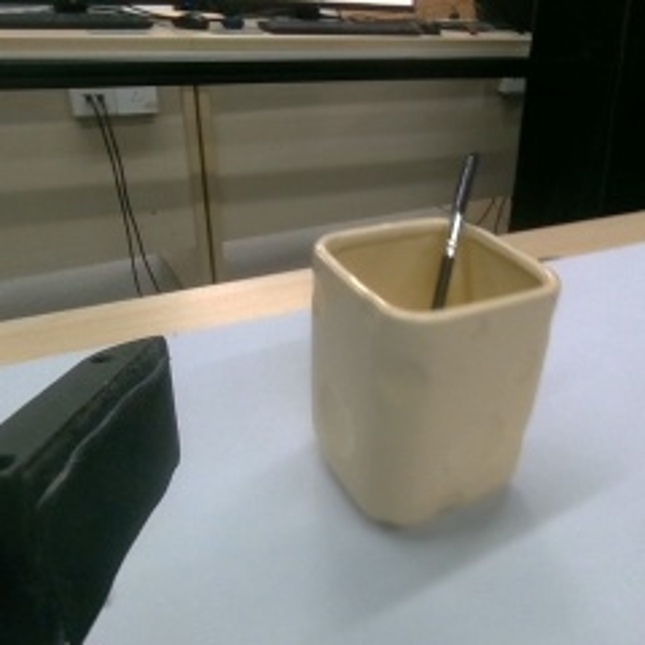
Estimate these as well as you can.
How wide is the cream cup from the gripper's point of view?
9.5 centimetres
Tell me the distance between the camera and the cream cup.
20.5 centimetres
